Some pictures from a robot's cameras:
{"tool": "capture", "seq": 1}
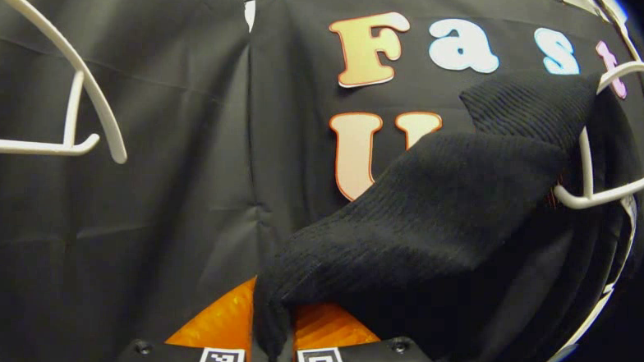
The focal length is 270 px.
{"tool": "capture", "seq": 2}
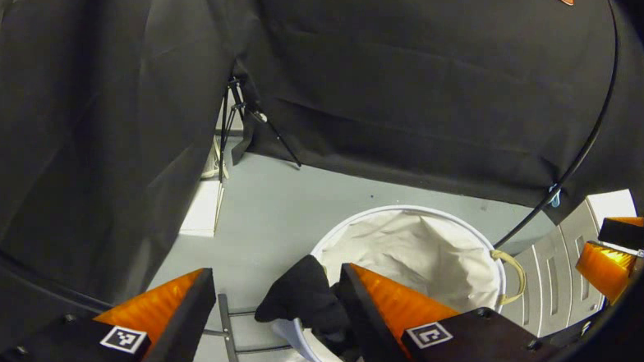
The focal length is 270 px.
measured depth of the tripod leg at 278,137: 97.2 centimetres
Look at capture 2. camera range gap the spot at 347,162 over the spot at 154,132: 37.1 centimetres
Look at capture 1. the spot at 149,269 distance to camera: 49.7 centimetres
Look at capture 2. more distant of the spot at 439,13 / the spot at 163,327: the spot at 439,13
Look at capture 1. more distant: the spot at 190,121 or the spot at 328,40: the spot at 328,40
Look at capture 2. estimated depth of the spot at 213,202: 95.5 centimetres
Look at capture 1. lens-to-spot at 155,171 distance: 52.0 centimetres
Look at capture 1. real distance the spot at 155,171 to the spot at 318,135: 51.5 centimetres
